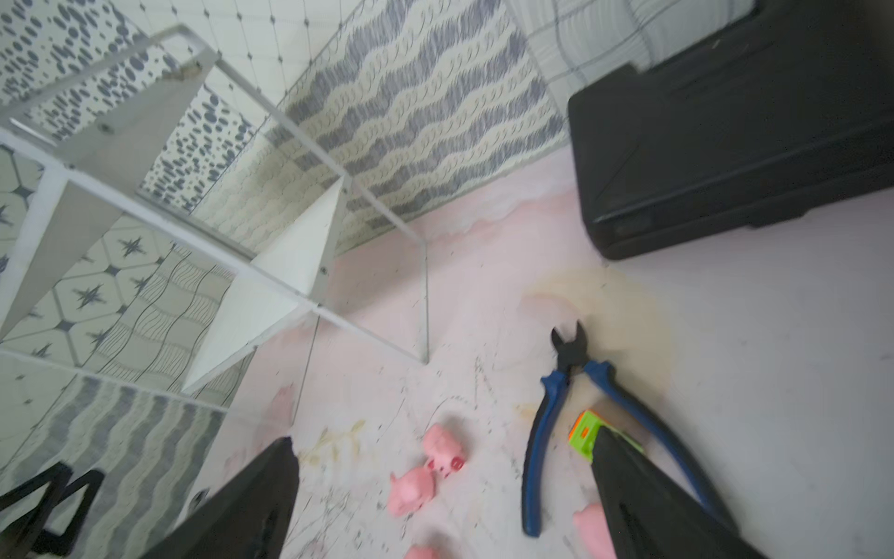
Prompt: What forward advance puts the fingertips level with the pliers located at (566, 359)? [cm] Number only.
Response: 13.9

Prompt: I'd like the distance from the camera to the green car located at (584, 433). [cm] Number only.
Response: 21.1

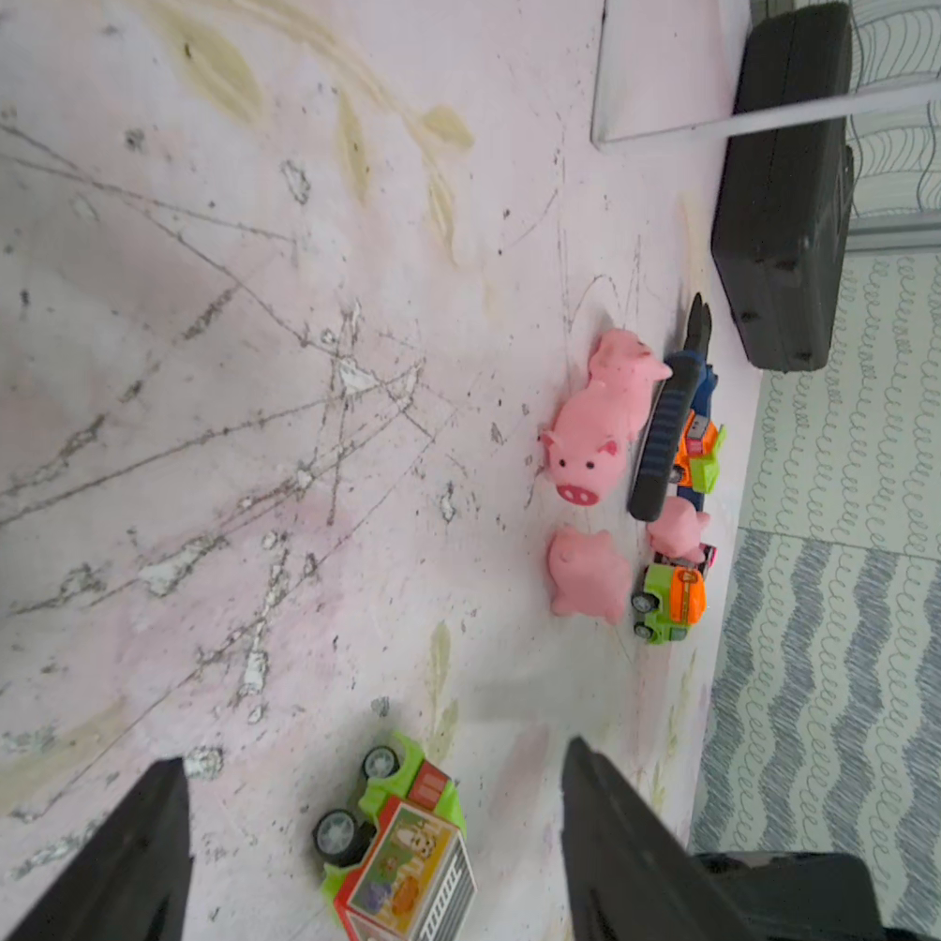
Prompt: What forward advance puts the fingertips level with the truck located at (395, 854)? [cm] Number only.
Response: 4.0

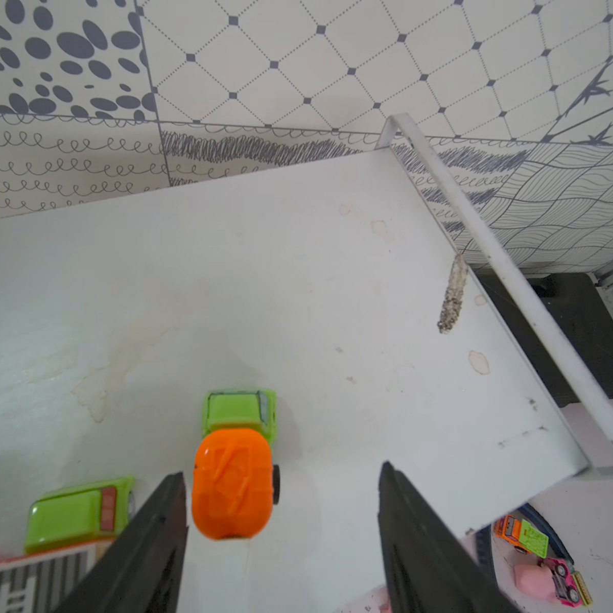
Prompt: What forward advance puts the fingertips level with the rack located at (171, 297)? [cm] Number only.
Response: 8.6

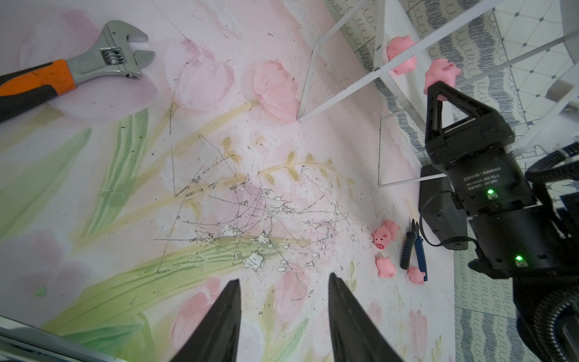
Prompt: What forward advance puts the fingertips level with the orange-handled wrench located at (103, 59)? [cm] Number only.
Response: 17.3

